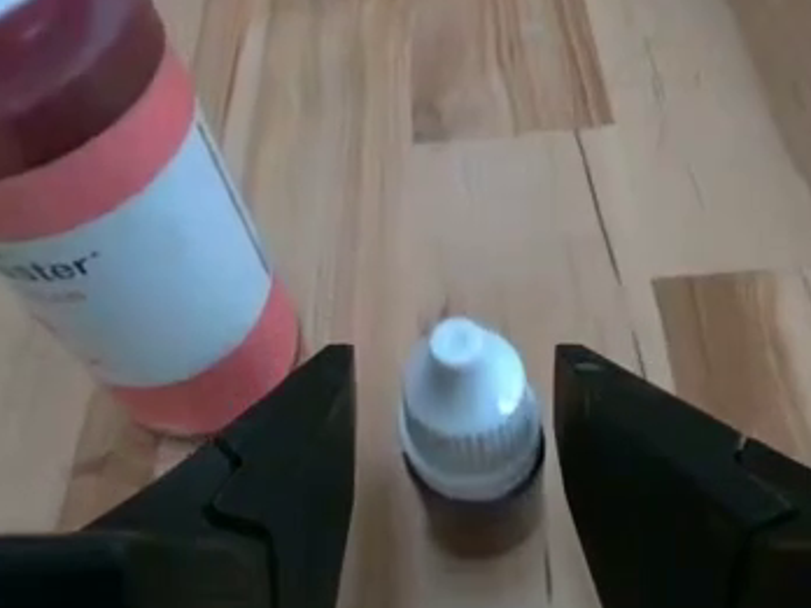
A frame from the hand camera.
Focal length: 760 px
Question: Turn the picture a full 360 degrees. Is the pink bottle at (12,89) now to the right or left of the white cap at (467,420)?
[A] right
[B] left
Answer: B

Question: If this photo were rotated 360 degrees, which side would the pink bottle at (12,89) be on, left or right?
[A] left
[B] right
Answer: A

